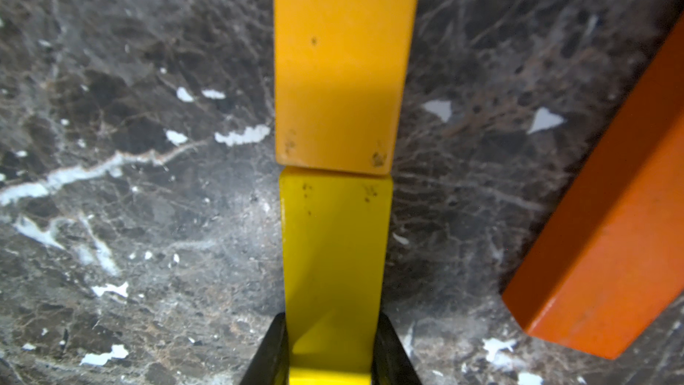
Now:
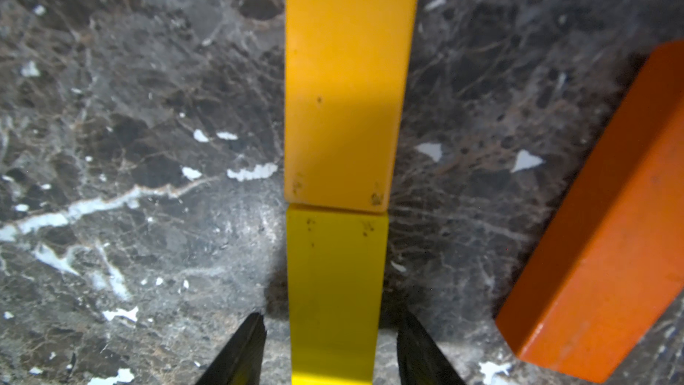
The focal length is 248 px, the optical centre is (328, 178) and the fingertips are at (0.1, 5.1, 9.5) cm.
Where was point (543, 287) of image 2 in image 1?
[557, 259]
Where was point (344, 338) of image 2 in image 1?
[343, 313]
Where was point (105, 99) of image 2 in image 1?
[77, 53]
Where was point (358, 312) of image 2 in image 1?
[360, 287]
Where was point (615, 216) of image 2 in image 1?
[646, 178]
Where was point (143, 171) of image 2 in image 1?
[124, 136]
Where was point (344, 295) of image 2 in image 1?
[342, 267]
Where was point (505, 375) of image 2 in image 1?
[509, 351]
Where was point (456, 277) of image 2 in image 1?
[462, 250]
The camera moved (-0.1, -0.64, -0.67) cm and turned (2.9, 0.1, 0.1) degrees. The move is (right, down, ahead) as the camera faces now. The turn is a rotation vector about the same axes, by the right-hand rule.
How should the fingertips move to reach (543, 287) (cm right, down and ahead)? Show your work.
Same point in image 1: (557, 259)
Lens distortion: small
Corrected for the turn = (557, 259) rotated by (-2.9, -0.1, -0.1) degrees = (560, 273)
Shift in x = 560 - 543 = 17 px
Pixels from centre = 560 - 328 = 232 px
Depth = (focal length × move right - pixels from centre × move ahead) / shift = (248 × (-0.1) - 232 × (-0.67)) / 17 = (-24.8 - (-155.44)) / 17 = 130.64 / 17 = 7.7 cm
Right of the camera ≈ 6.6 cm
Down from the camera ≈ 3.1 cm
From the fingertips = (right, down, depth) - fingertips = (6.6, 3.1, 7.7) - (0.1, 5.1, 9.5) = (6.5, -2.0, -1.8) cm
Would the fingertips close on that exact spot? no
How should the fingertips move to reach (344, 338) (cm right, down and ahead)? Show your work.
Same point in image 1: (343, 313)
Lens distortion: small
Corrected for the turn = (343, 313) rotated by (-2.9, -0.1, -0.1) degrees = (343, 330)
Shift in y = 330 - 338 = -8 px, too small to triangulate
Depth ≈ 8.2 cm
Right of the camera ≈ 0.5 cm
Down from the camera ≈ 4.9 cm
From the fingertips = (right, down, depth) - fingertips = (0.5, 4.9, 8.2) - (0.1, 5.1, 9.5) = (0.4, -0.2, -1.3) cm
Would the fingertips close on that exact spot? yes
